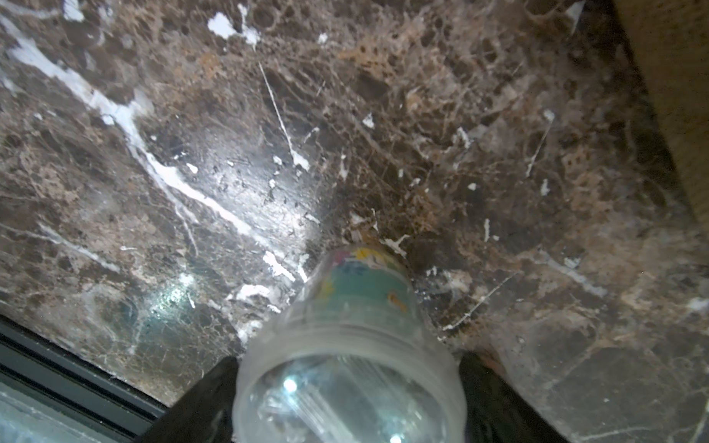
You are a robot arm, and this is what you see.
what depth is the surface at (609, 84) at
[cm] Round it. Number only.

10

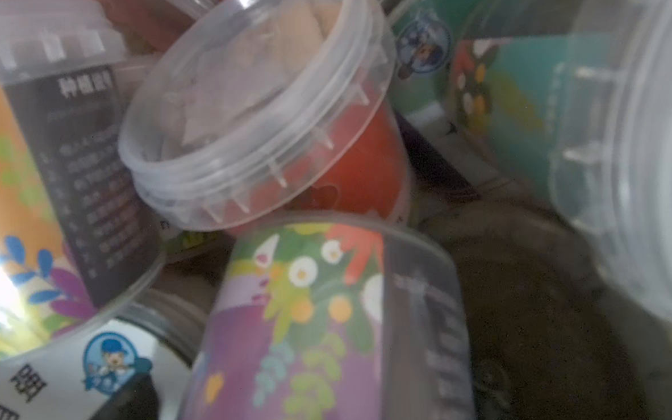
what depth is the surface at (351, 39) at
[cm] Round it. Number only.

7

